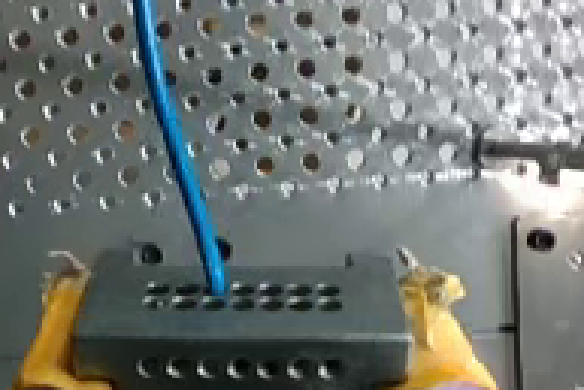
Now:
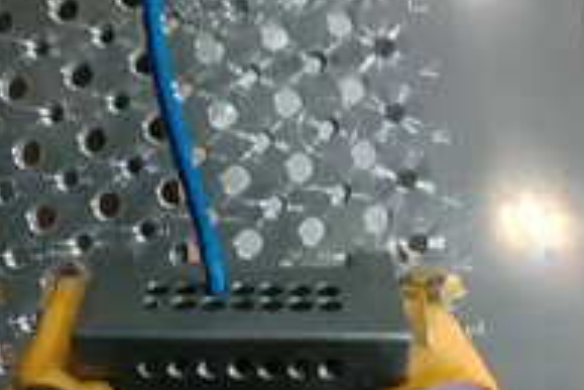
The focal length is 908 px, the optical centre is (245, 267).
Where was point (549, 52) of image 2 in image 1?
out of view
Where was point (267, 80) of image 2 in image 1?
out of view
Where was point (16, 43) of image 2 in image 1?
out of view
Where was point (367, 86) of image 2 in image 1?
out of view
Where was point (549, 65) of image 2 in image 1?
out of view
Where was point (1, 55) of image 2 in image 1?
out of view
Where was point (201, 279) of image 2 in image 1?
on the gripper
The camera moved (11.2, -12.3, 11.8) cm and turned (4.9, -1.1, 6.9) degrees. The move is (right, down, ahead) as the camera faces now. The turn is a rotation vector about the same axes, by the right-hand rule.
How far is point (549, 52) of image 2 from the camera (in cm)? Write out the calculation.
Same point in image 1: out of view, so can't triangulate
Depth by eye: about 28.3 cm
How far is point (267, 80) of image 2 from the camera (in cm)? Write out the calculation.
Same point in image 1: out of view, so can't triangulate
Depth by eye: about 27.8 cm
